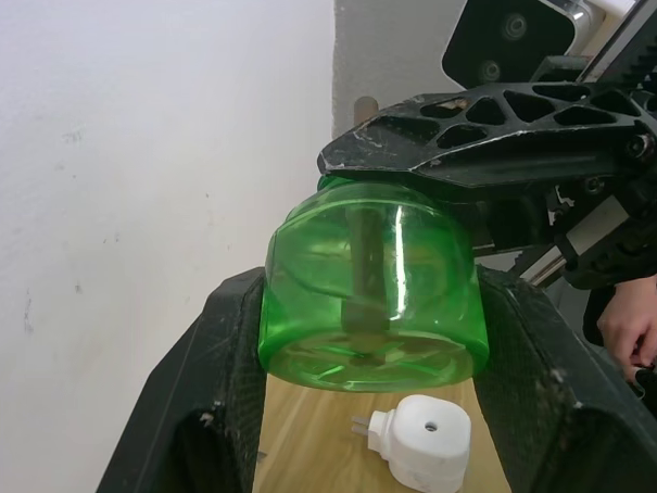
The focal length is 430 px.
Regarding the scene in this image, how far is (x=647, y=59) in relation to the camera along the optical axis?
0.309 ft

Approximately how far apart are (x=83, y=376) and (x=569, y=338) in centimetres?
23.2

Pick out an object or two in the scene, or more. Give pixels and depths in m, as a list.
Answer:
- mosquito repellent heater [426,445]: 0.294 m

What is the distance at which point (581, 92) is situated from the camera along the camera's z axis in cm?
9.8

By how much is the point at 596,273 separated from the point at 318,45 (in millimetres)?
536

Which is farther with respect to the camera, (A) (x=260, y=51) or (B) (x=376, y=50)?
(B) (x=376, y=50)

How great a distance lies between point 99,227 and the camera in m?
0.227

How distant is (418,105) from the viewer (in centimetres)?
9.0

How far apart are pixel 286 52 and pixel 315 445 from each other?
38.8 centimetres

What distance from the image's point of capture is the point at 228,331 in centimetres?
6.9

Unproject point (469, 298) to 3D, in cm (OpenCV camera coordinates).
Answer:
(2.5, 0.9, 7.5)

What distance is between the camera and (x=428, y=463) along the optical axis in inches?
11.56

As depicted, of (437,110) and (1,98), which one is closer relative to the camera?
(437,110)

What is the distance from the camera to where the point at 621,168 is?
0.089 meters

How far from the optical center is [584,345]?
0.214ft

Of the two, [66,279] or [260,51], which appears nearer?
[66,279]

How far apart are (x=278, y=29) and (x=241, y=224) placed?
0.214 meters

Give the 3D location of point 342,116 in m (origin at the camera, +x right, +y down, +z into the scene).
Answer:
(0.020, -0.194, 0.638)
